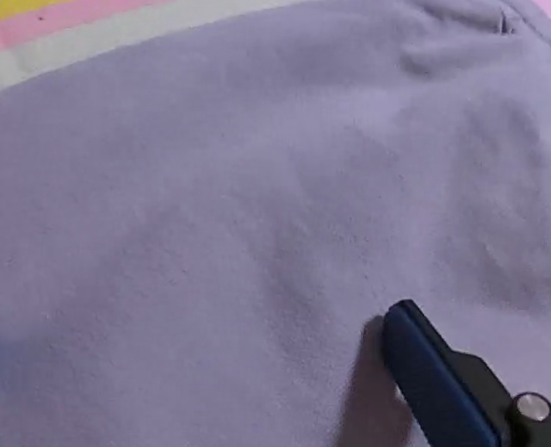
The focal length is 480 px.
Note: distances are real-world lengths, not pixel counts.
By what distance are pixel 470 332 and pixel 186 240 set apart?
0.083 meters

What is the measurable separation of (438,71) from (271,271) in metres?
0.106

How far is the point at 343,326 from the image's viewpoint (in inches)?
4.58

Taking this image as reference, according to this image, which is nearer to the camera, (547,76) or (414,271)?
(414,271)

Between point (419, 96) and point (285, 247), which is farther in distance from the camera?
point (419, 96)

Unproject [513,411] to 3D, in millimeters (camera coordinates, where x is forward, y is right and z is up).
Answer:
(76, 45, -35)

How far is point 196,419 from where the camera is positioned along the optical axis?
0.321 feet

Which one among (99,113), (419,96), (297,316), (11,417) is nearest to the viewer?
(11,417)

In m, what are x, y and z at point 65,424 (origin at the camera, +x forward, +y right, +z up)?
(0.091, -0.043, -0.045)

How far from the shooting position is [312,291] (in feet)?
0.388

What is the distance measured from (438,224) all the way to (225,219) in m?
0.062

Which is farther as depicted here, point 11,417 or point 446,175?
point 446,175

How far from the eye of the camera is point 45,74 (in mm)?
144

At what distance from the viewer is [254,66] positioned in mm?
157

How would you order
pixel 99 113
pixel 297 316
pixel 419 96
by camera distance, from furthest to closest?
pixel 419 96 → pixel 99 113 → pixel 297 316

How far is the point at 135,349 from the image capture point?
0.102 meters

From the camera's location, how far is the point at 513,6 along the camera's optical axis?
203 millimetres

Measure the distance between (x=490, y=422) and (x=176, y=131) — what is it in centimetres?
11.3

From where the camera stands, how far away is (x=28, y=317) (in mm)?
102

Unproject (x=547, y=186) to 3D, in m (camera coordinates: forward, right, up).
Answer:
(0.149, 0.096, 0.010)

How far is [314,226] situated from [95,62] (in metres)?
0.094

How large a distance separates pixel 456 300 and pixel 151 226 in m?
0.087

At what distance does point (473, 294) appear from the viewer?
0.132 m
